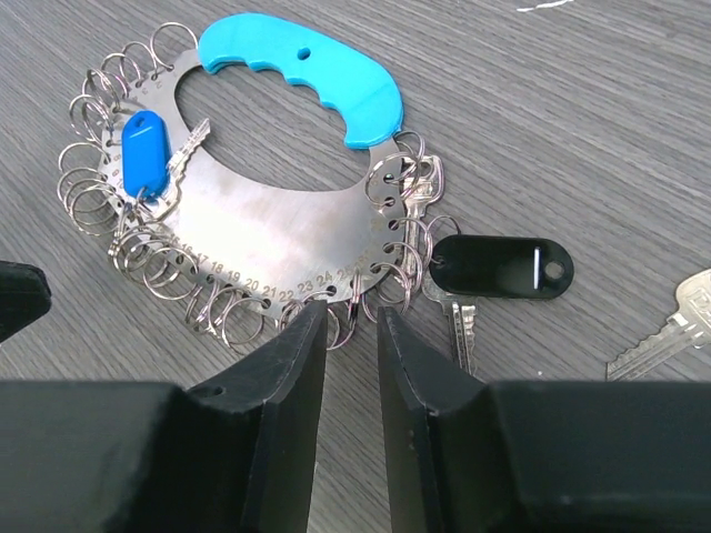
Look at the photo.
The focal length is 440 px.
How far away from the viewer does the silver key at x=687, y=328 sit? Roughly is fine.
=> roughly 0.13 m
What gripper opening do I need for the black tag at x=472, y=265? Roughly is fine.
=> roughly 0.02 m
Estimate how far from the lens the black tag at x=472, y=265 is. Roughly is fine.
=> roughly 0.15 m
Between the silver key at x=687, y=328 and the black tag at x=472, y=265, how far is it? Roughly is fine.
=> roughly 0.07 m
